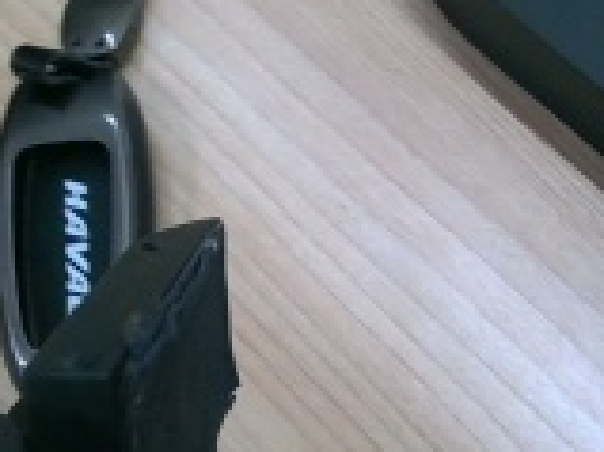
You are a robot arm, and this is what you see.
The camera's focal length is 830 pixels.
The segment joining the tray @ x=586, y=134 and the key fob @ x=66, y=218 has a length of 0.139 m.
The camera sees the key fob @ x=66, y=218 at a depth of 0.218 m.
The estimated depth of the tray @ x=586, y=134 from the camera is 0.220 m.
The camera sees point x=66, y=237 at a depth of 0.217 m.
The distance separating point x=66, y=237 and point x=571, y=305 is roughly 0.130 m.
